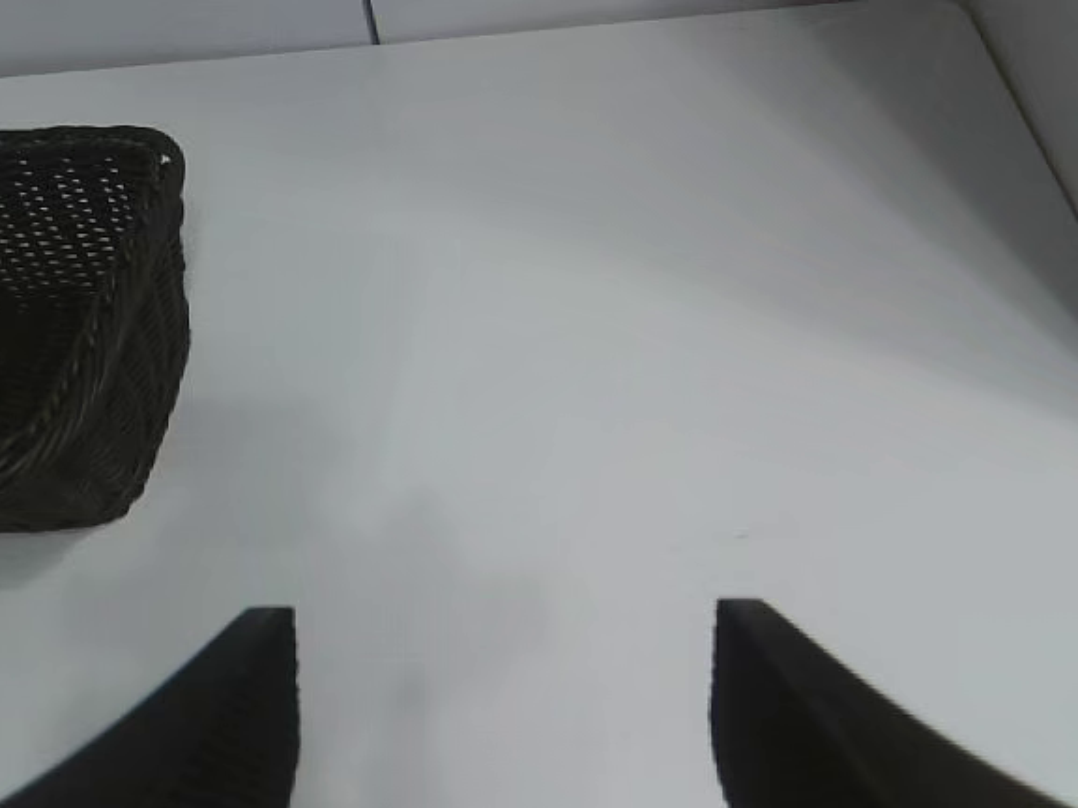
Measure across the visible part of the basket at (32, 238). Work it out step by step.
Real span ≈ 17.7 cm
Edges: (34, 131), (34, 530)
Span in the image = 530 - 131 = 399 px
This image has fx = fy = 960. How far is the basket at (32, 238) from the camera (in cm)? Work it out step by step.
Distance = focal length * real span / span in the image = 960 * 17.7 / 399 = 42.6 cm
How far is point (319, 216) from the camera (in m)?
0.54
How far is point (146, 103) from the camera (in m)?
0.64
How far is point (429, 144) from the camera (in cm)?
57.9
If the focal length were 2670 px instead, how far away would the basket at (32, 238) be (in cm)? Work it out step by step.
Distance = focal length * real span / span in the image = 2670 * 17.7 / 399 = 118.4 cm
